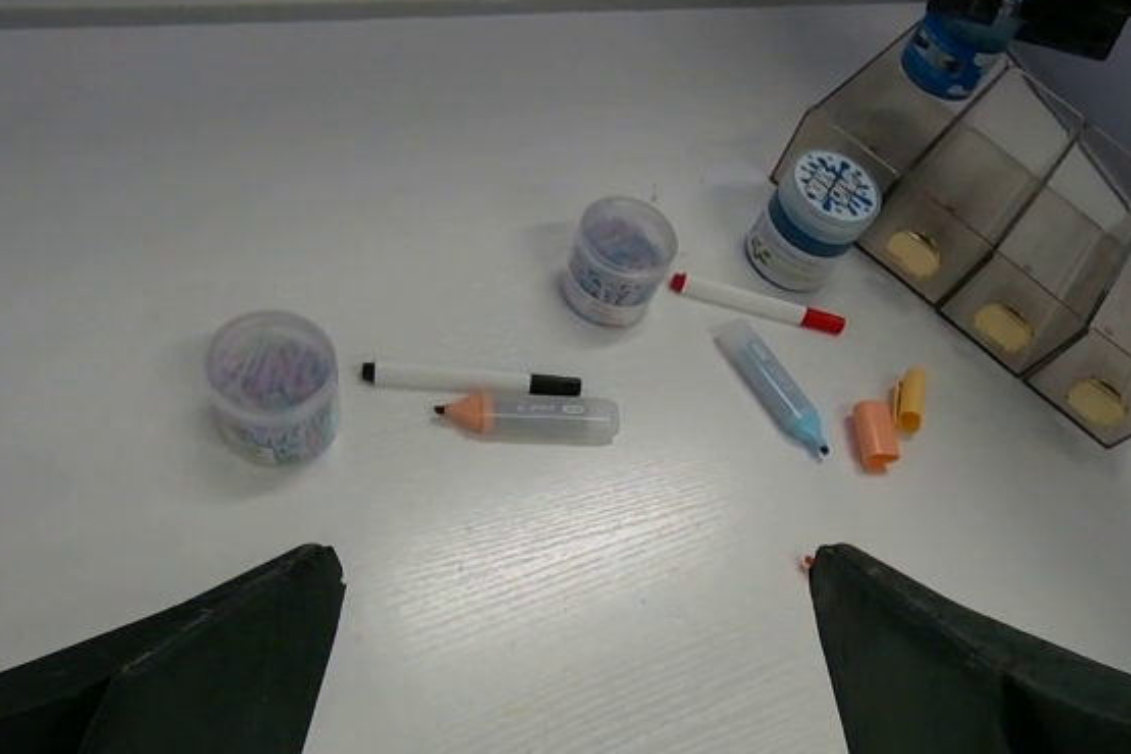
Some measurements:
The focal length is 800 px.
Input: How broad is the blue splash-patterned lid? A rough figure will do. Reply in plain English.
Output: The width across the blue splash-patterned lid works out to 6 centimetres.
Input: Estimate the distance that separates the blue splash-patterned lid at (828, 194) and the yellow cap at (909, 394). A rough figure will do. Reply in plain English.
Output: A straight line from the blue splash-patterned lid at (828, 194) to the yellow cap at (909, 394) would be 14 centimetres long.
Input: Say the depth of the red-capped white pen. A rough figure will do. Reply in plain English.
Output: The image puts the red-capped white pen at a depth of 52 centimetres.
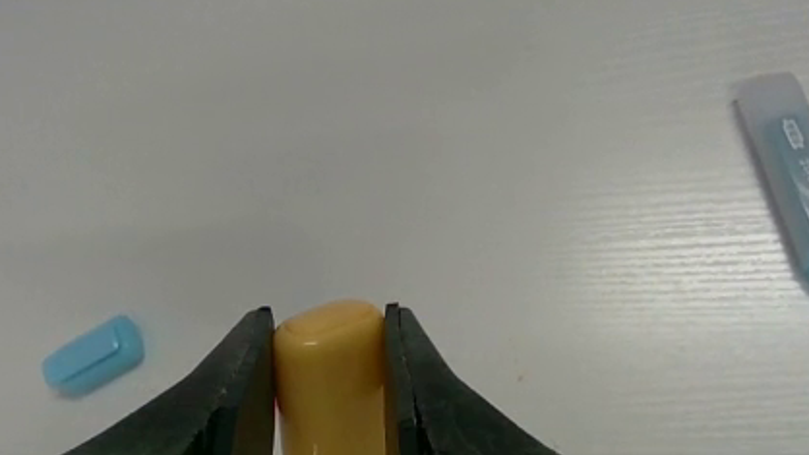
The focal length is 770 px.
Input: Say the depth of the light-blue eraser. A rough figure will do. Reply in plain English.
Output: The image puts the light-blue eraser at a depth of 35 centimetres.
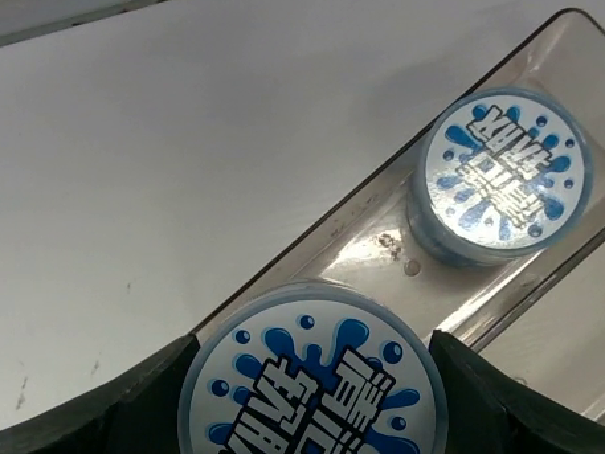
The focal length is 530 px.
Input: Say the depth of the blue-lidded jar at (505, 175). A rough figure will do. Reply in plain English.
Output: The image puts the blue-lidded jar at (505, 175) at a depth of 19 centimetres.
